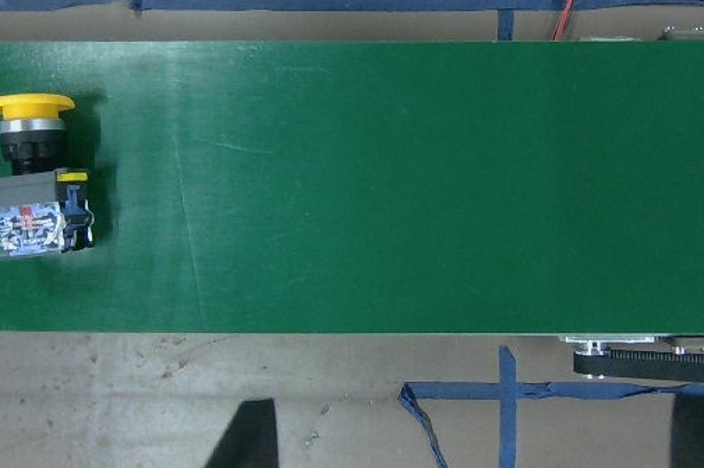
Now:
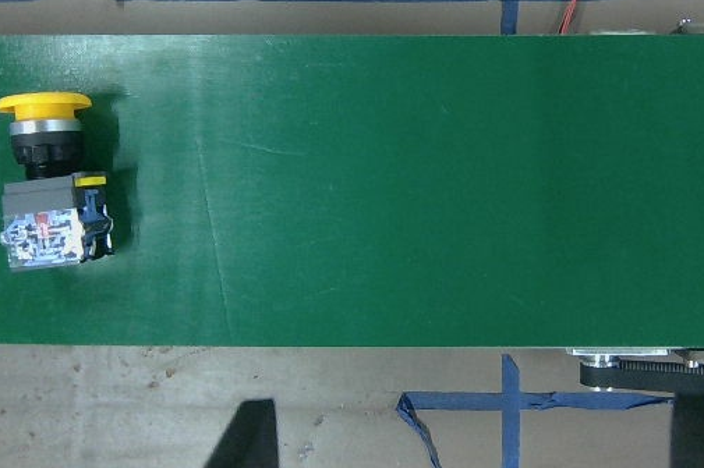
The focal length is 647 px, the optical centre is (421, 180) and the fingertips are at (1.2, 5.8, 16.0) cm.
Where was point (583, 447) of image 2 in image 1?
[578, 435]
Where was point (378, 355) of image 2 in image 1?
[380, 347]
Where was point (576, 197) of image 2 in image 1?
[564, 192]
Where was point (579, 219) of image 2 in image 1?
[567, 213]
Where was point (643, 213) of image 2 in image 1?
[629, 207]
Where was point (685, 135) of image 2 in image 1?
[668, 135]
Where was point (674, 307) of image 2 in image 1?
[660, 296]
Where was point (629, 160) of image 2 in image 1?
[615, 158]
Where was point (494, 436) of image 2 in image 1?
[492, 425]
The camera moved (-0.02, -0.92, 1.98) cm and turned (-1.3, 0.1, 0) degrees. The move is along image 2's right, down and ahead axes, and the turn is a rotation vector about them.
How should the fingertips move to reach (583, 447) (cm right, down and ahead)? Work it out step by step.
Same point in image 1: (578, 435)
Lens distortion: small
Corrected for the turn = (578, 435) rotated by (1.3, -0.1, 0) degrees = (575, 418)
Disparity in y = 418 - 447 = -29 px
Pixels from centre = 418 - 180 = 238 px
Depth = (focal length · move down - pixels from centre · move ahead) / disparity = (647 · (-0.92) - 238 · 1.98) / (-29) = (-595.24 - 471.24) / (-29) = -1066.48 / (-29) = 36.8 cm
Right of the camera = (x - centre x) · depth / focal length = (583 - 421) · 36.8 / 647 = 9.2 cm
Down from the camera = (y - centre y) · depth / focal length = (447 - 180) · 36.8 / 647 = 15.2 cm
Offset = (right, down, depth) - fingertips = (9.2, 15.2, 36.8) - (1.2, 5.8, 16.0) = (8.0, 9.4, 20.8) cm
Is that point where the fingertips would close? no
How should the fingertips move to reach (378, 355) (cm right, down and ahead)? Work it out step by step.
Same point in image 1: (380, 347)
Lens distortion: small
Corrected for the turn = (380, 347) rotated by (1.3, -0.1, 0) degrees = (379, 331)
Disparity in y = 331 - 355 = -24 px
Pixels from centre = 331 - 180 = 151 px
Depth = (focal length · move down - pixels from centre · move ahead) / disparity = (647 · (-0.92) - 151 · 1.98) / (-24) = (-595.24 - 298.98) / (-24) = -894.22 / (-24) = 37.3 cm
Right of the camera = (x - centre x) · depth / focal length = (378 - 421) · 37.3 / 647 = -2.5 cm
Down from the camera = (y - centre y) · depth / focal length = (355 - 180) · 37.3 / 647 = 10.1 cm
Offset = (right, down, depth) - fingertips = (-2.5, 10.1, 37.3) - (1.2, 5.8, 16.0) = (-3.7, 4.3, 21.3) cm
Is that point where the fingertips would close? no
